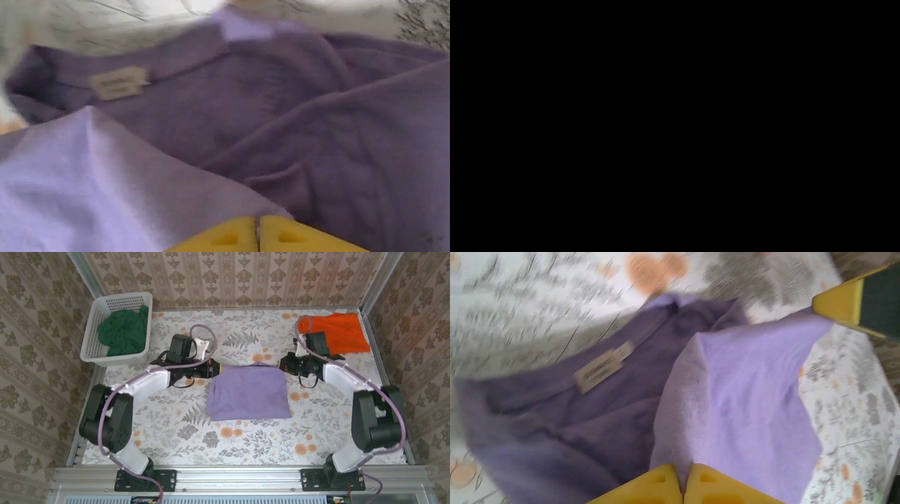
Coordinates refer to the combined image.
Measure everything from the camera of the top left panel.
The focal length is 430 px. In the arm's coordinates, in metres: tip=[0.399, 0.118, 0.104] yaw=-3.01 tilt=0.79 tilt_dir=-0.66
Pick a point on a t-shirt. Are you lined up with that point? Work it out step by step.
T-shirt: pixel (338, 118)
Going straight down, the gripper lands at: (385, 181)
Gap right in the picture ~ -0.017 m
Gap up in the picture ~ 0.024 m
Picture right, in the arm's axes = (cos(yaw), sin(yaw)) = (cos(-3.01), sin(-3.01)) = (-0.991, -0.131)
Picture up, in the arm's axes = (-sin(yaw), cos(yaw)) = (0.131, -0.991)
Move = gap right * picture right + gap up * picture up = -0.017 * (-0.991, -0.131) + 0.024 * (0.131, -0.991) = (0.020, -0.022) m
Target = tip + move = (0.399, 0.118) + (0.020, -0.022) = (0.419, 0.096) m
Length of the move = sqrt(0.020**2 + (-0.022)**2) = 0.030 m
Lined up (within 0.02 m)? 0.030 >= 0.02, so no
